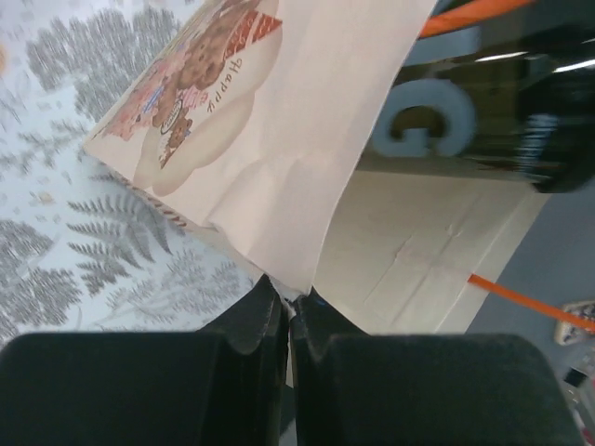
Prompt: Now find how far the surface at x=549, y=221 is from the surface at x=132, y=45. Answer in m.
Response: 0.623 m

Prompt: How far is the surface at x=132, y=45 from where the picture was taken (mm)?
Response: 320 mm

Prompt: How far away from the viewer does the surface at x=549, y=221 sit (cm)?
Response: 56.9 cm

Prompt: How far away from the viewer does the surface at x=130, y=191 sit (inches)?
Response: 13.4 in

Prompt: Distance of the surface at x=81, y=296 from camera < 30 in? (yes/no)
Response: yes

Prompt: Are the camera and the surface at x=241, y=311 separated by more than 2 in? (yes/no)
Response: yes

